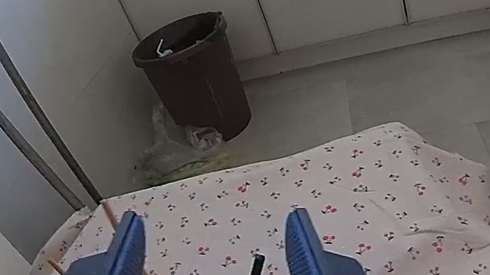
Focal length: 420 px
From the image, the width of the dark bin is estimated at 21.2 cm.
